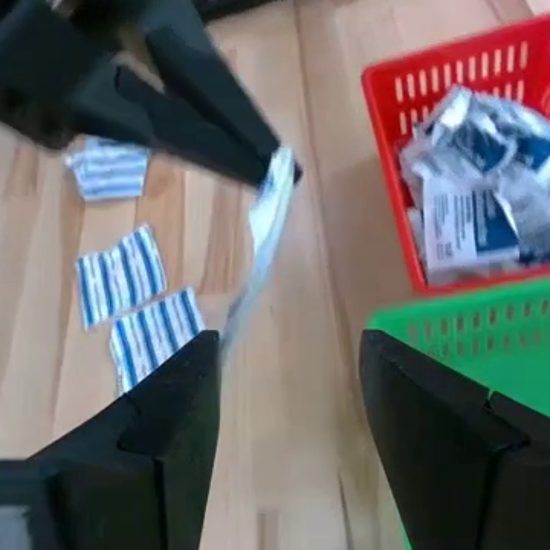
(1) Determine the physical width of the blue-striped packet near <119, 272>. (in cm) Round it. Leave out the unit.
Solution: 6
